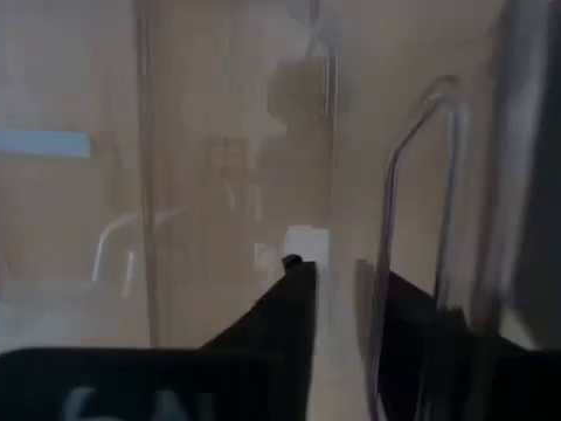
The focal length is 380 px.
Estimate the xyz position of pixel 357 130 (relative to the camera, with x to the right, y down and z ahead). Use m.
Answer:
(0.031, -0.032, 0.151)

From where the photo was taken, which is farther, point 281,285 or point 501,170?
point 501,170

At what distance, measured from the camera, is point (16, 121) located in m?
0.153

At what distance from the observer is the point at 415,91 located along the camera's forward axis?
147mm

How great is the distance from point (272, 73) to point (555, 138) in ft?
0.393

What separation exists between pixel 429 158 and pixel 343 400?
12.1 cm

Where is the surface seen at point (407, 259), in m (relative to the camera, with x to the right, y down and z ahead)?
(0.056, 0.021, 0.163)

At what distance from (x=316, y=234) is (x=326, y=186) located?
2.1cm

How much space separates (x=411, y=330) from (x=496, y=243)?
120 millimetres

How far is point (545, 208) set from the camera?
0.511ft

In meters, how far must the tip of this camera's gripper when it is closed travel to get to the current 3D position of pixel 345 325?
0.072

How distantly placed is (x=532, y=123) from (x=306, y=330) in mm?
139

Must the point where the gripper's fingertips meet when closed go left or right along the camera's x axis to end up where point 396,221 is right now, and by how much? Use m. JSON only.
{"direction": "right", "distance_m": 0.032}

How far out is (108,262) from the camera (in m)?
0.165

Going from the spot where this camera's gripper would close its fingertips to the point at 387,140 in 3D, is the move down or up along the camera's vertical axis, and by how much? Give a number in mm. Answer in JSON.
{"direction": "up", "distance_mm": 49}

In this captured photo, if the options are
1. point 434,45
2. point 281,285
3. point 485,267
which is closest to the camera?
point 281,285

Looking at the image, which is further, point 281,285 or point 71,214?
point 71,214

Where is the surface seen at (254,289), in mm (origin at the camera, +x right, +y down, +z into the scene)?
(-11, 34, 166)

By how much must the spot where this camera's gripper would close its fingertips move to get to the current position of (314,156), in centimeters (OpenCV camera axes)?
(-0.4, -4.2, 4.5)

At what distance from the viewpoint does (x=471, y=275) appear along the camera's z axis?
0.538ft

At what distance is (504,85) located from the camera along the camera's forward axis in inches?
5.75

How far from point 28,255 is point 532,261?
219 mm

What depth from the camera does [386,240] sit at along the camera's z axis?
0.531 ft

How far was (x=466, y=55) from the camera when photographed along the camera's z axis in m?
0.143

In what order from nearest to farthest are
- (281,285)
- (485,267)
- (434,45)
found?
(281,285) → (434,45) → (485,267)

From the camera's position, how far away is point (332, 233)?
0.161m

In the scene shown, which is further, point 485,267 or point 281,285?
point 485,267
